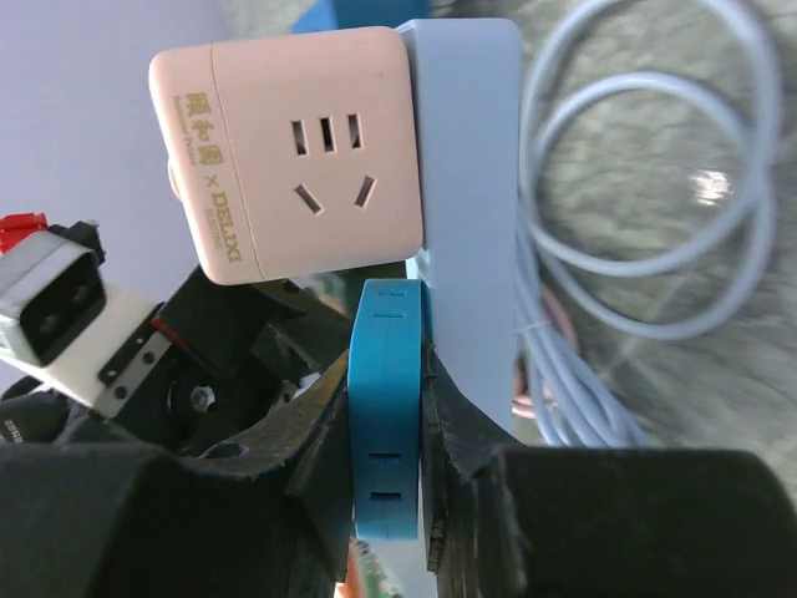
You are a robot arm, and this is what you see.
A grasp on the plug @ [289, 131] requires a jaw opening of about 57 millimeters.
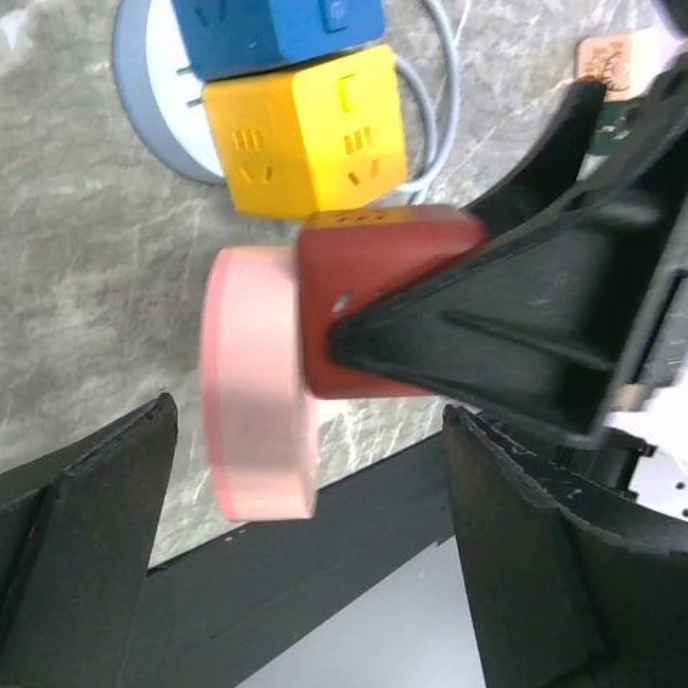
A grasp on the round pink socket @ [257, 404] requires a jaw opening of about 30 millimeters.
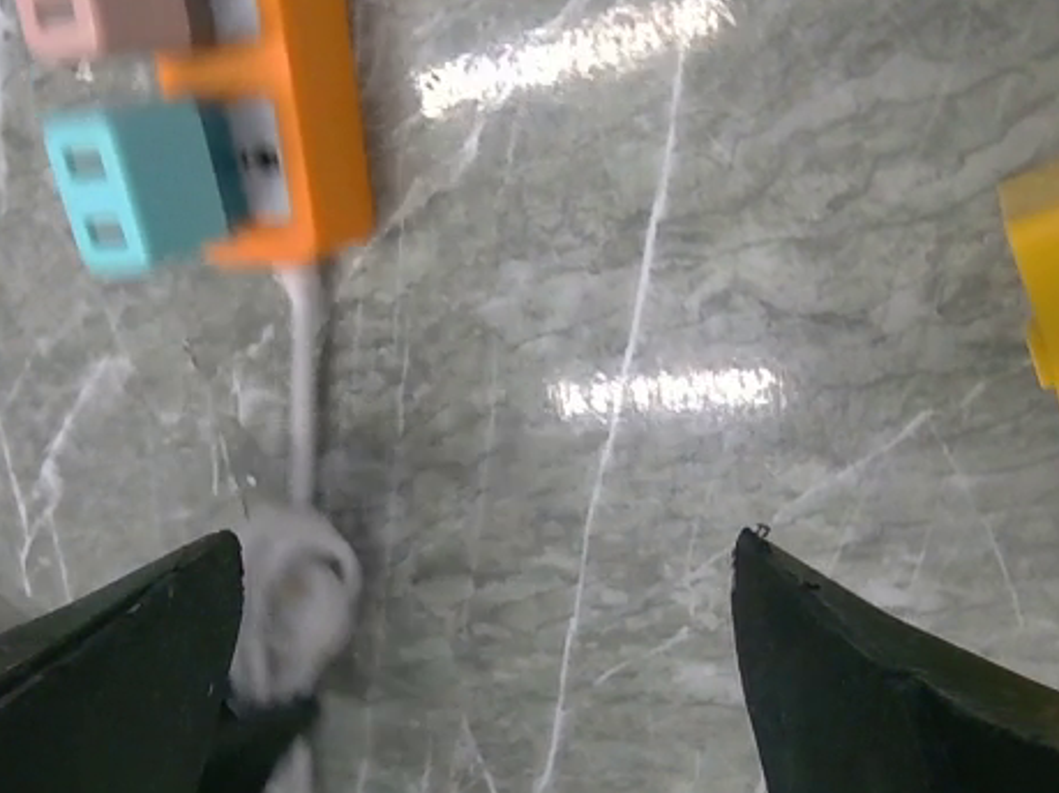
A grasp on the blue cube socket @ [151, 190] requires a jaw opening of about 47 millimeters.
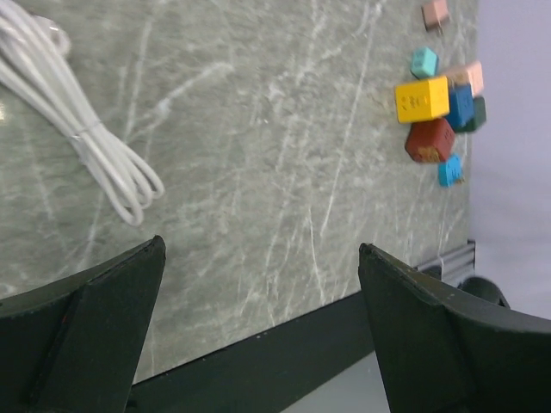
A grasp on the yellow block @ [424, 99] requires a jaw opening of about 78 millimeters.
